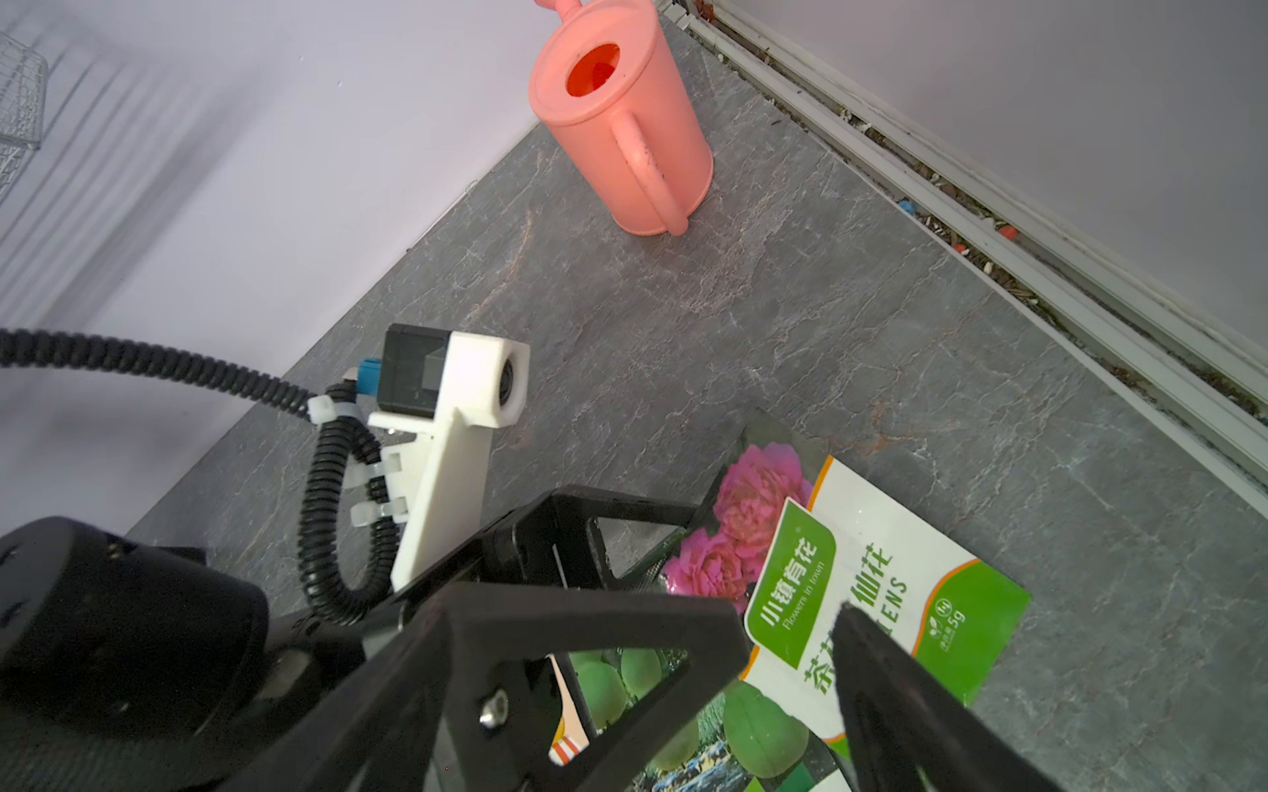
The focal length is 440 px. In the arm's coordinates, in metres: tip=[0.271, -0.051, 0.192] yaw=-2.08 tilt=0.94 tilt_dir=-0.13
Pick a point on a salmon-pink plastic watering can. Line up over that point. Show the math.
Salmon-pink plastic watering can: at (609, 100)
Going straight down, the gripper lands at: (642, 637)
Offset right in the picture ~ -0.051 m
Offset up in the picture ~ 0.252 m
Picture right, in the arm's axes = (cos(yaw), sin(yaw)) = (cos(-2.08), sin(-2.08)) = (-0.487, -0.873)
Picture up, in the arm's axes = (-sin(yaw), cos(yaw)) = (0.873, -0.487)
Move = offset right * picture right + offset up * picture up = -0.051 * (-0.487, -0.873) + 0.252 * (0.873, -0.487) = (0.245, -0.078) m
New position = tip + move = (0.271, -0.051) + (0.245, -0.078) = (0.516, -0.129) m
Distance to move = sqrt(0.245**2 + (-0.078)**2) = 0.257 m
Lined up already (within 0.02 m)? 0.257 >= 0.02, so no
